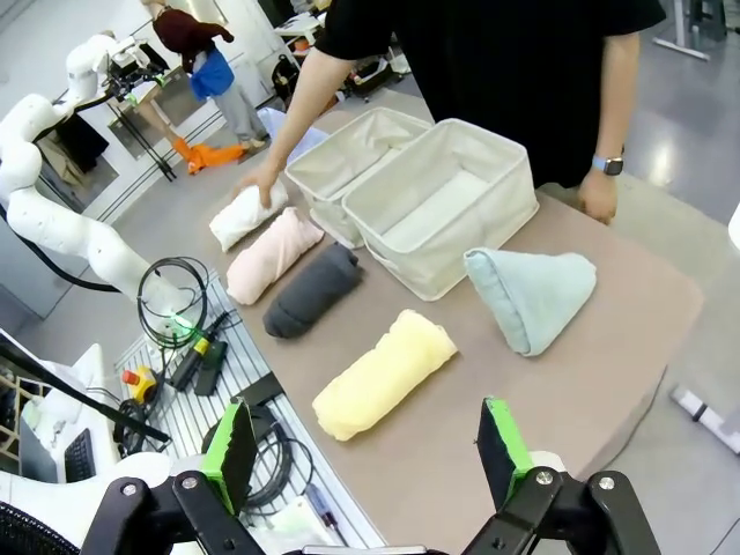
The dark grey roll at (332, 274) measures 83 mm across.
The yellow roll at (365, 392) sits 575 mm from the camera.
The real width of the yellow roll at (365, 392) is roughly 84 mm.
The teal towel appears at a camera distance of 502 mm.
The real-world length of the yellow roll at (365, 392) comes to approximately 222 mm.
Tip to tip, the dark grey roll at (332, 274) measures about 215 mm.
